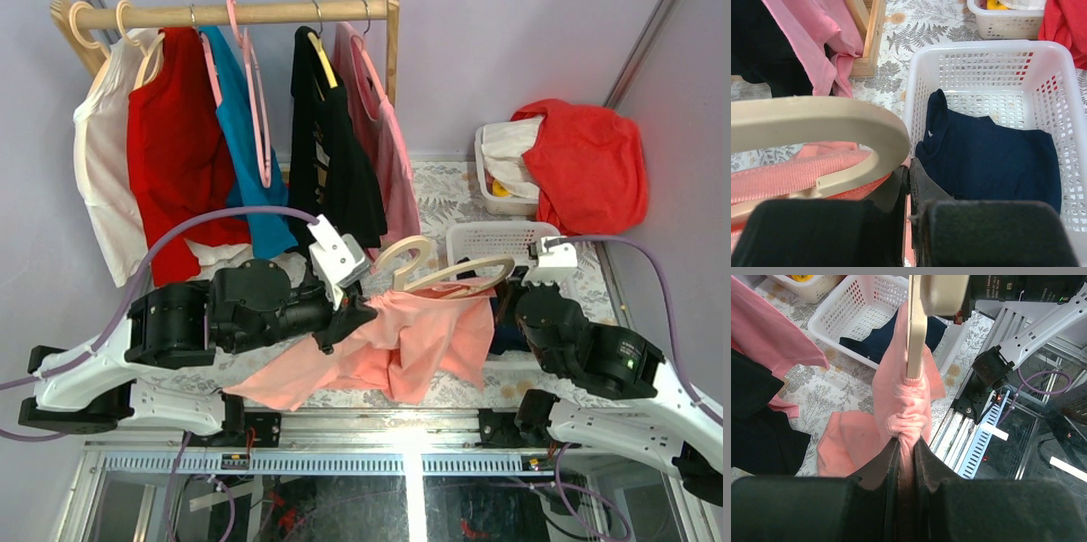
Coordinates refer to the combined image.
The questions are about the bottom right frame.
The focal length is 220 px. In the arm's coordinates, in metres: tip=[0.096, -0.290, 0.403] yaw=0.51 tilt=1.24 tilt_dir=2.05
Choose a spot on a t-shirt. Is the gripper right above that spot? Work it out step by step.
T-shirt: at (904, 403)
Where the gripper would land: (904, 438)
Offset right in the image ≈ -0.002 m
Offset up in the image ≈ 0.016 m
Image right, in the arm's axes = (cos(yaw), sin(yaw)) = (cos(0.51), sin(0.51)) = (0.873, 0.488)
Image up, in the arm's axes = (-sin(yaw), cos(yaw)) = (-0.488, 0.873)
Move = offset right × image right + offset up × image up = -0.002 × (0.873, 0.488) + 0.016 × (-0.488, 0.873) = (-0.010, 0.013) m
Goal = tip + move = (0.096, -0.290) + (-0.010, 0.013) = (0.086, -0.277) m
Length of the move = √((-0.010)² + 0.013²) = 0.016 m
Lined up (within 0.02 m)? 0.016 < 0.02, so yes
